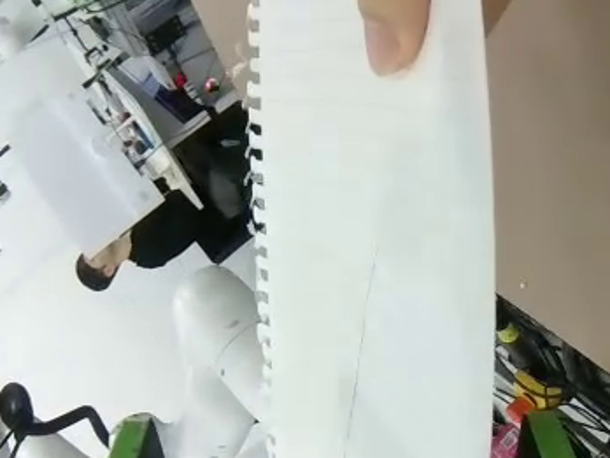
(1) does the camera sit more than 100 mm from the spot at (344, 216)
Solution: Yes
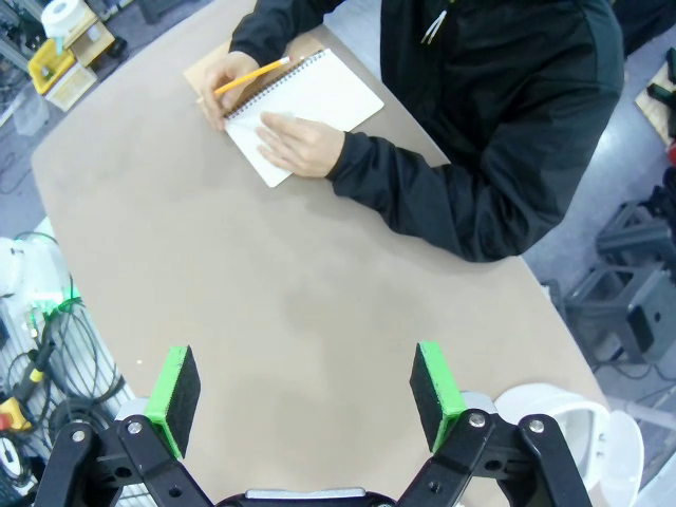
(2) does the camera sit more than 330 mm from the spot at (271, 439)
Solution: Yes
